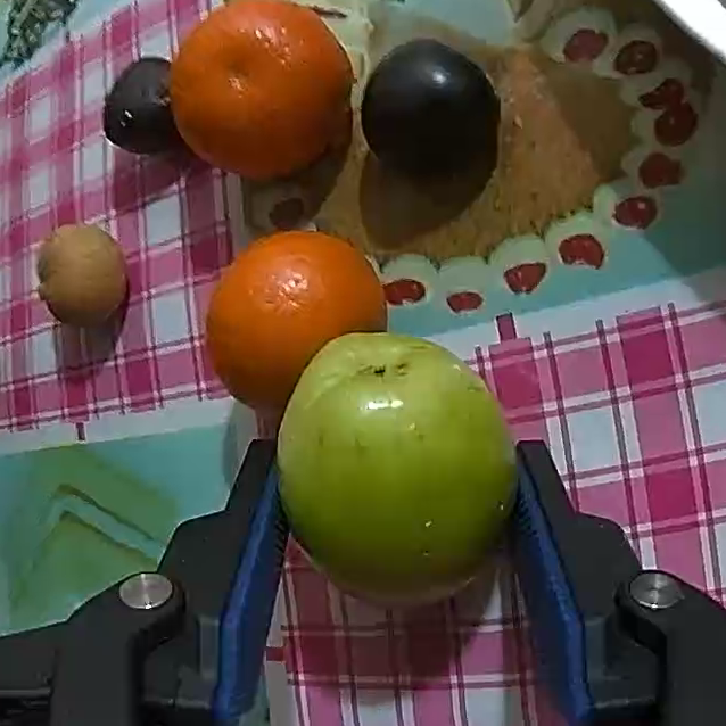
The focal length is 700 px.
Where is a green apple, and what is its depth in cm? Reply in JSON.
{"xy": [396, 446], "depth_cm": 9.2}
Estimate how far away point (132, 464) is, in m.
0.170
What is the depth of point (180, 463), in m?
0.164
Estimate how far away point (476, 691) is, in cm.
12.2
